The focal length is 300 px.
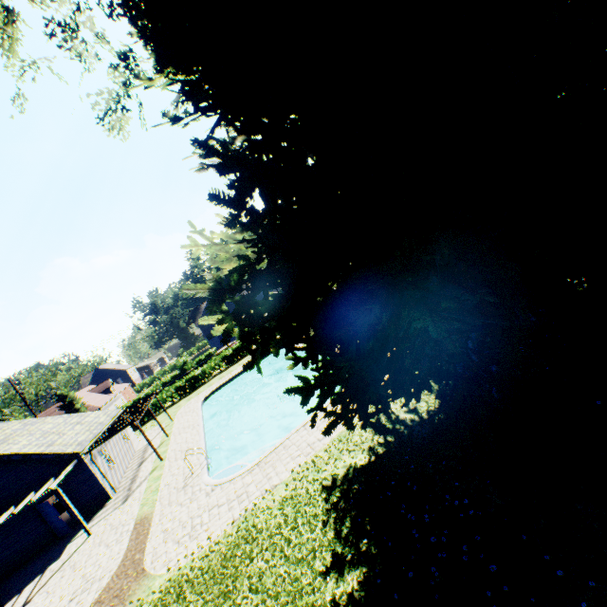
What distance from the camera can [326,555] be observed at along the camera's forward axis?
6.98 m

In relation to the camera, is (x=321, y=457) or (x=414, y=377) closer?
(x=414, y=377)

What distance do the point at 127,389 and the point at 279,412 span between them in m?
62.8

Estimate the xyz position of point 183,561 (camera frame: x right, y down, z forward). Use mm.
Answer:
(-3752, 8083, 9492)

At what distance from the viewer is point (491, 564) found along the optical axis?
5133 millimetres

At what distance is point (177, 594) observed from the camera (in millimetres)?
8336

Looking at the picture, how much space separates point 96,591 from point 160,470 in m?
7.49

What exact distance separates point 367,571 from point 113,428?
21603 mm

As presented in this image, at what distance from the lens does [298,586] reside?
664 cm

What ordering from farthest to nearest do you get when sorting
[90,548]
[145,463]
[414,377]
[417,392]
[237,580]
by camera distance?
[145,463] → [90,548] → [237,580] → [417,392] → [414,377]

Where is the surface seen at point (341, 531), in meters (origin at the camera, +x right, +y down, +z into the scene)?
(0.93, 5.53, 7.35)

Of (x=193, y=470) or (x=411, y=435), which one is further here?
(x=193, y=470)

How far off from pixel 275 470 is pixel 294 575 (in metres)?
4.44

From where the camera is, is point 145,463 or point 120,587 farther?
point 145,463

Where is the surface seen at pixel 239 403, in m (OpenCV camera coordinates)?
(-6.71, 10.48, 31.80)

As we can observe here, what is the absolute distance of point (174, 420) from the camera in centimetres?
2847

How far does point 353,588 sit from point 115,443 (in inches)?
913

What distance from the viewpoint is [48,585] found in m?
12.8

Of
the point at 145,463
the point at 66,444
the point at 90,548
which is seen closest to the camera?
the point at 90,548

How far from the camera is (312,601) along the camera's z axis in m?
6.18

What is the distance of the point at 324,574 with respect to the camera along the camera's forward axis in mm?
6547

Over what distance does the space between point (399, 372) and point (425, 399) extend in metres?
5.03

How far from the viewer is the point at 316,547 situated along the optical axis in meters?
7.33
